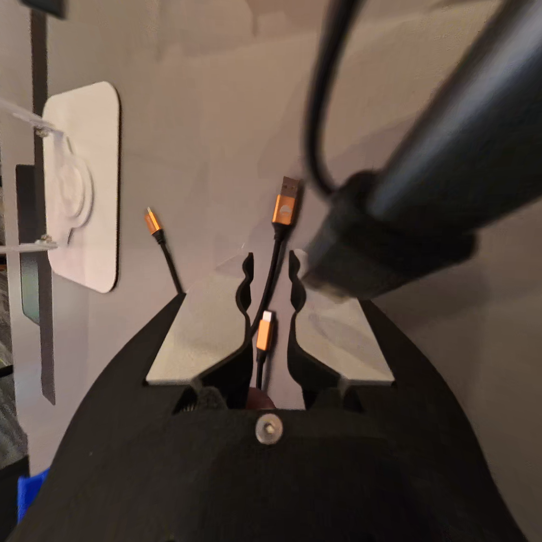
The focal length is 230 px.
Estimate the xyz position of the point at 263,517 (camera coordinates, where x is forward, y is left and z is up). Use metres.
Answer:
(0.038, 0.001, -0.041)

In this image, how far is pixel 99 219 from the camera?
0.860ft

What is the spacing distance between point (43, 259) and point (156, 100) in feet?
1.039

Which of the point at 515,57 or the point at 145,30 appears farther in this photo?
the point at 145,30

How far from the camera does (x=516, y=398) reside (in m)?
0.113

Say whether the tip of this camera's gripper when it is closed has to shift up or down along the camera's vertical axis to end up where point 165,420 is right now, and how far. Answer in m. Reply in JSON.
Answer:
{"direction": "down", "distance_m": 0.043}

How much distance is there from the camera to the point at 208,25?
0.176 metres

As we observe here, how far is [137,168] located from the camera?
231 millimetres

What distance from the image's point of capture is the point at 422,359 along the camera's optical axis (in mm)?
68

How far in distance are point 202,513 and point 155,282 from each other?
225 millimetres

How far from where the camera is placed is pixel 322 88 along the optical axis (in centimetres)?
7.5

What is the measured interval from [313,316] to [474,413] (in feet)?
0.387

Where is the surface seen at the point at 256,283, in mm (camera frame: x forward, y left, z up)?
(178, 12, -10)

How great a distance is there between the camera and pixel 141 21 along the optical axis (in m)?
0.208

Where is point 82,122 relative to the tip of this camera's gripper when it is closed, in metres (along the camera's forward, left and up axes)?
(0.117, 0.216, 0.159)

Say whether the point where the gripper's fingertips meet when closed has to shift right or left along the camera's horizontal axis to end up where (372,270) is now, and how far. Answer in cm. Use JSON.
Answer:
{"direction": "right", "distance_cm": 1.9}

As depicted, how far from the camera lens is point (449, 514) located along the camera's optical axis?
0.126ft

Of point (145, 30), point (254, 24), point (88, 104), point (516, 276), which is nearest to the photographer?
point (516, 276)

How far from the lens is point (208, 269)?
0.200m

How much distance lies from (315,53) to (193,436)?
0.200 metres

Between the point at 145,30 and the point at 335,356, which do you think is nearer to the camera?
the point at 335,356

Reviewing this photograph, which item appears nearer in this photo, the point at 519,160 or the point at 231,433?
the point at 519,160

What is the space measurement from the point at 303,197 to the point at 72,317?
14.50 inches

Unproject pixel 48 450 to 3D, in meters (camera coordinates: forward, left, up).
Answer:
(0.427, 0.418, -0.337)

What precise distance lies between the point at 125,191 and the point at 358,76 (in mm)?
236

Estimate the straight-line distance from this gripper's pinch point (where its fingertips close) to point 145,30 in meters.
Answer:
0.246

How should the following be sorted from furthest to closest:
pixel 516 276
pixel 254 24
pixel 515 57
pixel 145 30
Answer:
pixel 145 30 → pixel 254 24 → pixel 516 276 → pixel 515 57
